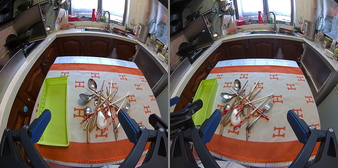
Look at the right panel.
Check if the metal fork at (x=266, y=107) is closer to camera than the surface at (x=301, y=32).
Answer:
yes
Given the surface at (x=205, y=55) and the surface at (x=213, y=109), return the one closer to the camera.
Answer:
the surface at (x=213, y=109)
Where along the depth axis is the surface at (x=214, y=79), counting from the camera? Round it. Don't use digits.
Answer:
forty-two centimetres
